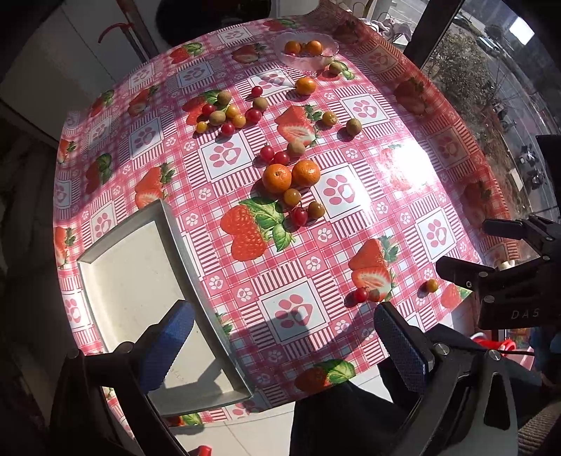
Q: How far into the scene is point (432, 138), counting from the camera?
A: 62 cm B: 31 cm
A: B
Q: Is the distance from the camera to point (147, 128) greater than the distance to point (229, 341)?
A: Yes B: No
A: A
Q: Camera-to-point (278, 396) range?
A: 47 cm B: 26 cm
A: B
Q: Determine the distance from point (441, 318) to point (432, 138).
A: 77 cm B: 33 cm C: 50 cm D: 21 cm
A: B
Q: Please report the distance between the lens and point (441, 318).
A: 19 cm B: 26 cm C: 13 cm
A: B
Q: What's the camera's distance to point (373, 251)?
A: 28 cm B: 48 cm
A: A
